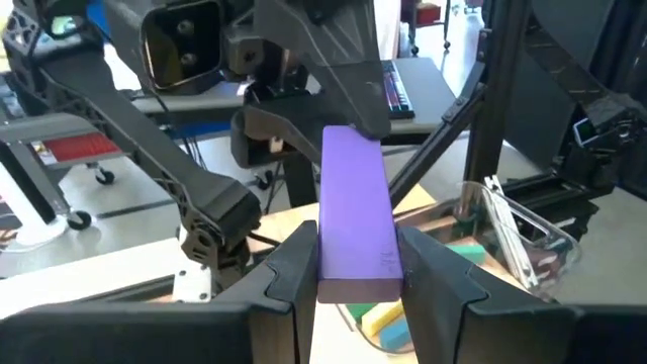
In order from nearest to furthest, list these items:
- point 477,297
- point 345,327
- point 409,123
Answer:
1. point 477,297
2. point 345,327
3. point 409,123

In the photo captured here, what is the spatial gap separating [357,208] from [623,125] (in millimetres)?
586

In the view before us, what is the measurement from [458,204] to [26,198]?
93.17 inches

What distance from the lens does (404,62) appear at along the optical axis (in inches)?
45.50

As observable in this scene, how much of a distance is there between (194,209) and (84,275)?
0.309m

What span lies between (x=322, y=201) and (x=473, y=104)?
0.356m

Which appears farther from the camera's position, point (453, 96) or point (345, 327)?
point (453, 96)

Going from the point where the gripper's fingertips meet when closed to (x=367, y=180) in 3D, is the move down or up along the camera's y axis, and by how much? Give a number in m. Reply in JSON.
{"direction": "up", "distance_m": 0.021}

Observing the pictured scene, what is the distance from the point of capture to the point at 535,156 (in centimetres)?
211.1

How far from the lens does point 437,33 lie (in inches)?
176.53

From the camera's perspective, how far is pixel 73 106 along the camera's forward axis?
0.366 metres

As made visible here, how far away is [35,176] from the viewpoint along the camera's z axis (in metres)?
1.870

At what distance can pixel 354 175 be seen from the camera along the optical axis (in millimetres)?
117

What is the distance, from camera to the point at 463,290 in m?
0.063

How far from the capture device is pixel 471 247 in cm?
46.8

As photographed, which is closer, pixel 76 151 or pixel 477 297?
pixel 477 297

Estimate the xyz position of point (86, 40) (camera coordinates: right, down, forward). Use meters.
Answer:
(-0.280, -0.168, 0.378)

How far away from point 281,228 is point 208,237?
0.211 m

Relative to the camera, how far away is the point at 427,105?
0.807 metres

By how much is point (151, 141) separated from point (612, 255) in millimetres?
1978

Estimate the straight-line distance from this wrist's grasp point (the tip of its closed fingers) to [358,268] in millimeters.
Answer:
19

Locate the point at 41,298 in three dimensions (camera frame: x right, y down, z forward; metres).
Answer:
(-0.420, 0.168, 0.479)

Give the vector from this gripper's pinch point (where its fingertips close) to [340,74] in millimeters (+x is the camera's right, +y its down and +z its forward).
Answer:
(-4, -66, 28)

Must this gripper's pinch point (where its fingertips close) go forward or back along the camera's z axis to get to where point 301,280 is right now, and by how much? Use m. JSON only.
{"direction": "back", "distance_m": 0.041}

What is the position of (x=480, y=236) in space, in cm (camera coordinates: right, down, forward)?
(23.2, 7.6, 48.9)

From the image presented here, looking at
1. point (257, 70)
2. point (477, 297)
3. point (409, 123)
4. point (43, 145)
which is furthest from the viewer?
point (43, 145)

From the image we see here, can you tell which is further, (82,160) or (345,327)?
(82,160)
